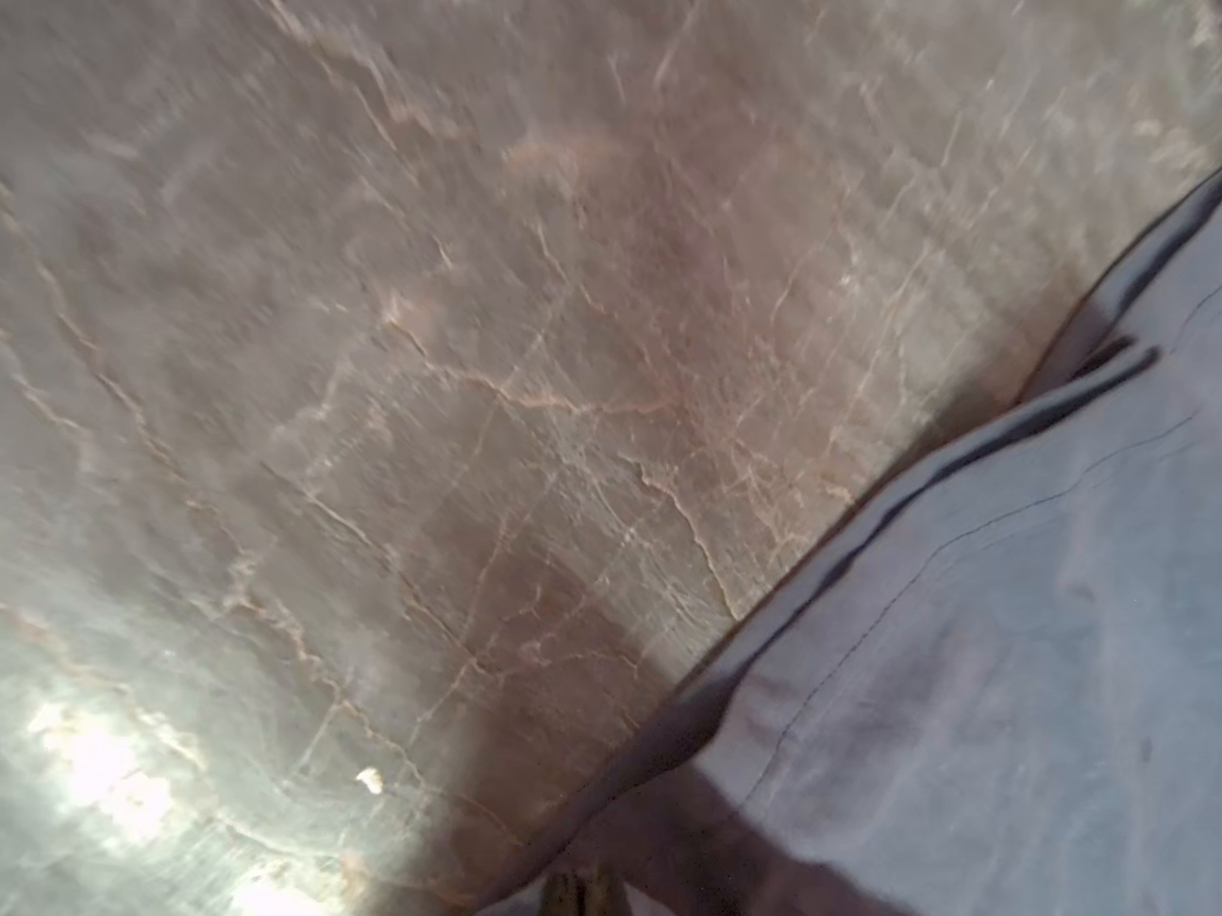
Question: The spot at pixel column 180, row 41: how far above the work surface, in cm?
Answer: 0.0

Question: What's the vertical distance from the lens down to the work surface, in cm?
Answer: 13.4

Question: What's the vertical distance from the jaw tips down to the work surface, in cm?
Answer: 4.7

